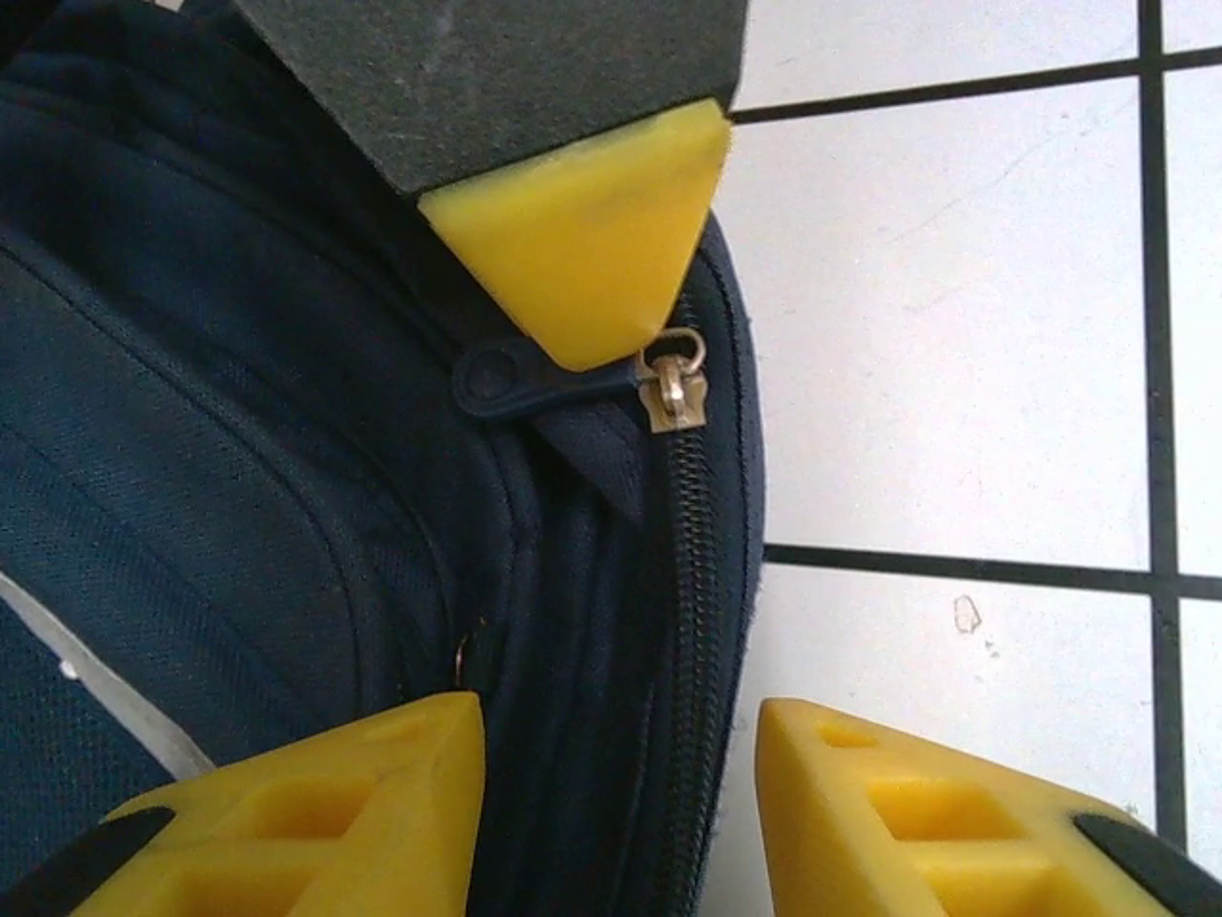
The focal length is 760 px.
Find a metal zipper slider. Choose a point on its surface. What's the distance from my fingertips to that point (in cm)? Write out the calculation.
Where the fingertips would meet: at (618, 737), depth ≈ 9.4 cm
Metal zipper slider: at (673, 390), depth ≈ 10.8 cm
Ahead = object depth − fingertip depth = 10.8 − 9.4 = 1.4 cm
Right of the fingertips ≈ 0.8 cm
Down from the fingertips ≈ -4.4 cm
Distance = √(ahead² + right² + down²) = √(1.4² + 0.8² + (-4.4)²) = 4.7 cm
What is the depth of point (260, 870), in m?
0.058
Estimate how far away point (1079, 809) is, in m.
0.065
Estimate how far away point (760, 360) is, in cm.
16.0
